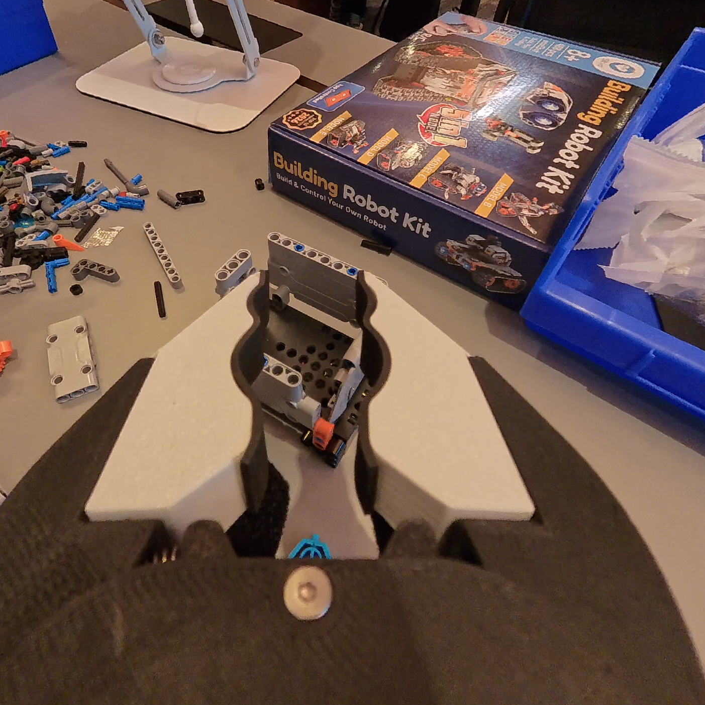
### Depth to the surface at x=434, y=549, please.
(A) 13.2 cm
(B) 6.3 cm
(B) 6.3 cm

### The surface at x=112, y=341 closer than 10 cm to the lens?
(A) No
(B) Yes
(A) No

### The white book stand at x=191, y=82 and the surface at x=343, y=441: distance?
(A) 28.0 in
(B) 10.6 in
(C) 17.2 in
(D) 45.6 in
(C) 17.2 in

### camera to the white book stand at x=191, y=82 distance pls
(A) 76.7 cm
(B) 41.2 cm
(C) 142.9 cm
(B) 41.2 cm

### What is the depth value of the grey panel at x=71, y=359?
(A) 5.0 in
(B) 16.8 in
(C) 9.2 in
(C) 9.2 in

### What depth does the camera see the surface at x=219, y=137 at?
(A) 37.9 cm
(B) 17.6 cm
(A) 37.9 cm

